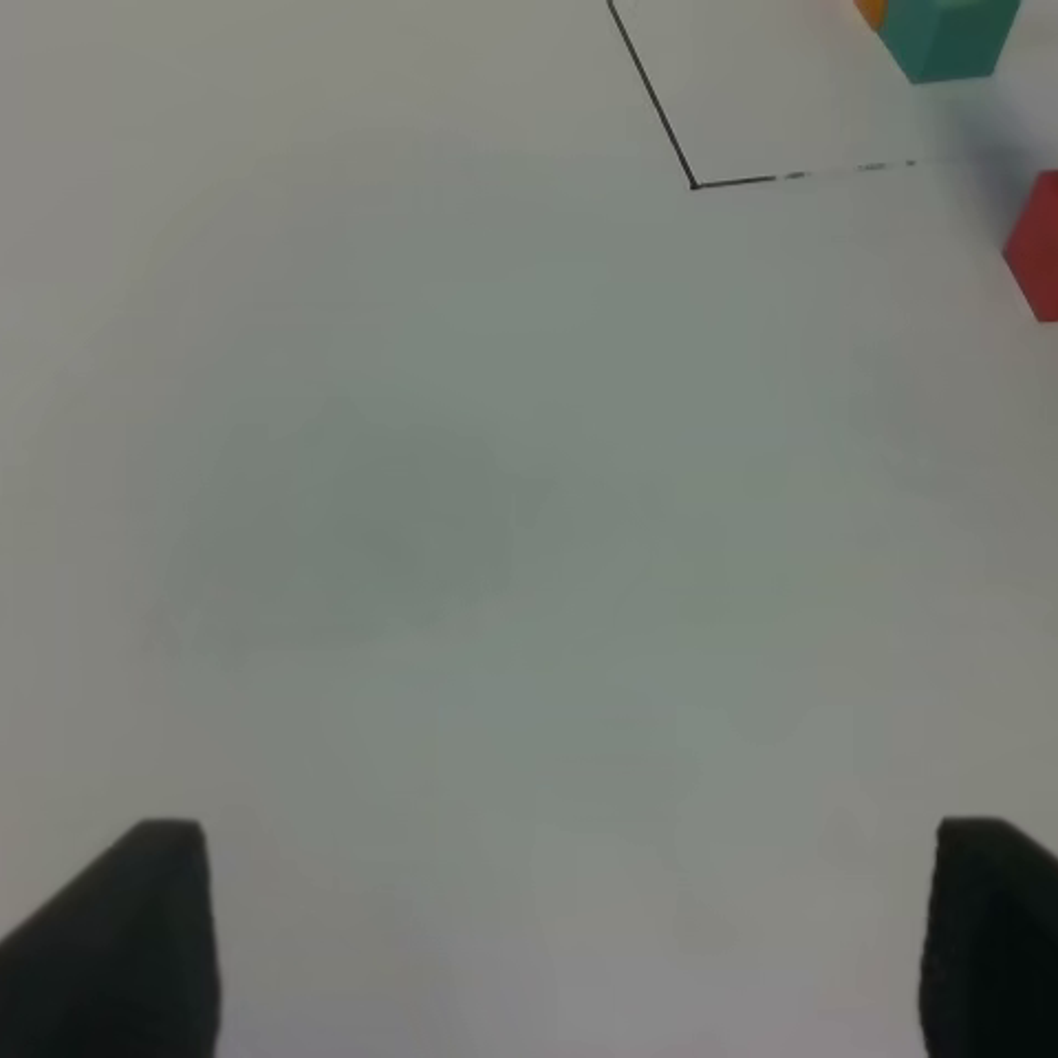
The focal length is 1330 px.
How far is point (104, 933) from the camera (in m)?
0.097
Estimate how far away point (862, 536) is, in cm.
43.2
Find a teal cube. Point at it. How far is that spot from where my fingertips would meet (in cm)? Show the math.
Where the fingertips would meet: at (584, 863), depth: about 12.4 cm
Teal cube: at (940, 38), depth: about 55.9 cm
Ahead = object depth - fingertip depth = 55.9 - 12.4 = 43.5 cm
Right of the fingertips: about 15.9 cm
Down from the fingertips: about -23.7 cm
Total distance = sqrt(ahead^2 + right^2 + down^2) = sqrt(43.5^2 + 15.9^2 + (-23.7)^2) = 52.0 cm
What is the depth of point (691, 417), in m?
0.458
